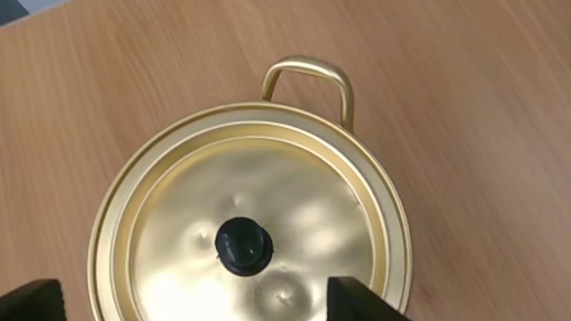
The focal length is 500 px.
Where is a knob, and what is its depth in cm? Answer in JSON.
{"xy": [243, 243], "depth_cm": 23.7}
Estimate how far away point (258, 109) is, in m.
0.29
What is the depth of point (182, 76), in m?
0.39
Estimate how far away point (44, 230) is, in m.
0.37
